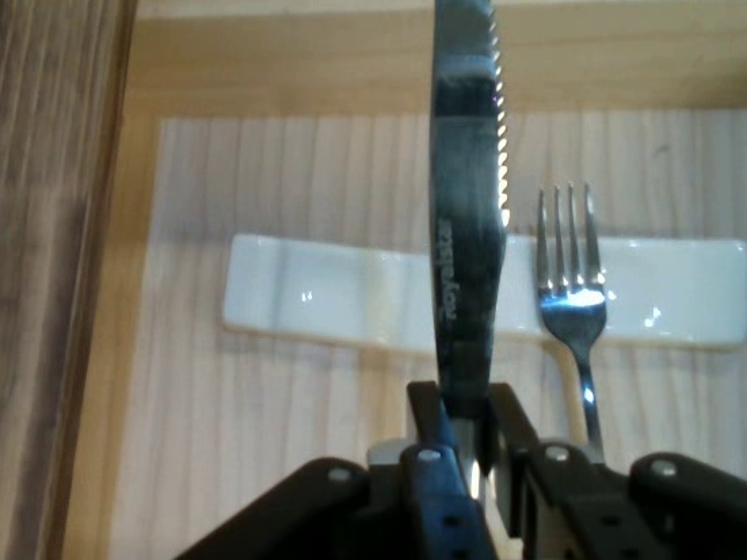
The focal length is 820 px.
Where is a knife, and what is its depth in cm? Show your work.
Location: (469, 193)
Opposite edges: (430, 197), (506, 197)
Apparent size = 506 - 430 = 76 px
Physical size: about 1.4 cm
Distance = focal length * physical size / apparent size = 820 * 1.4 / 76 = 15.1 cm
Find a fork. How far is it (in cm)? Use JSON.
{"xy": [571, 281], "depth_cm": 35.2}
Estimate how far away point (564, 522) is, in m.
0.113
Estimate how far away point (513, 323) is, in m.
0.361
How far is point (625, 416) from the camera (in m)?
0.358
